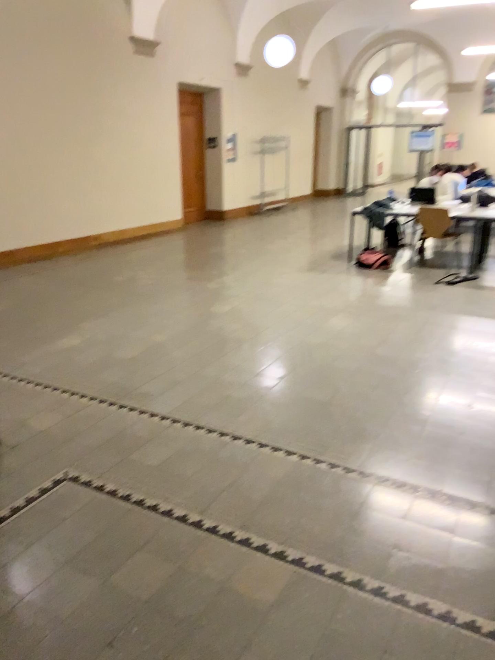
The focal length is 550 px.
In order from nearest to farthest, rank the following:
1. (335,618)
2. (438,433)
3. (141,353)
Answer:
1. (335,618)
2. (438,433)
3. (141,353)

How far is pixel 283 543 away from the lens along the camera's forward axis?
227 cm

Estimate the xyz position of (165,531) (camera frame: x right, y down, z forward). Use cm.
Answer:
(-35, 89, 234)

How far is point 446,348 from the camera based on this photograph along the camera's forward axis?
452 cm

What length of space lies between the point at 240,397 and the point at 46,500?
1438mm

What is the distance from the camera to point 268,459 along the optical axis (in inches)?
114

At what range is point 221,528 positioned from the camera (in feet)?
7.72

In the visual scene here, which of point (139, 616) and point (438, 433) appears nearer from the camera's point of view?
point (139, 616)

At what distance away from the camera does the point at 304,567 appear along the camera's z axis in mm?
2139

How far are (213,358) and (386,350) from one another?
4.65ft

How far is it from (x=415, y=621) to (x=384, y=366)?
2421 millimetres

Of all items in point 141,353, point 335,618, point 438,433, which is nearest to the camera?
point 335,618

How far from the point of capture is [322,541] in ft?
7.48

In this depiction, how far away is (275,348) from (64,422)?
1856 millimetres

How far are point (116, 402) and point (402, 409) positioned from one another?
72.1 inches

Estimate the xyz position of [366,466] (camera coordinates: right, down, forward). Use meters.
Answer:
(0.62, 0.75, 2.84)

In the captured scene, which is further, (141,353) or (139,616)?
(141,353)

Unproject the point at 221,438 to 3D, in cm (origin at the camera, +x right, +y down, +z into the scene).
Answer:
(-14, 66, 311)

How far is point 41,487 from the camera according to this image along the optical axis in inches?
104

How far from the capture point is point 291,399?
11.8 feet

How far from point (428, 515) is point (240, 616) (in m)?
1.01

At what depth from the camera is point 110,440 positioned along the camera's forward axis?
3068 mm
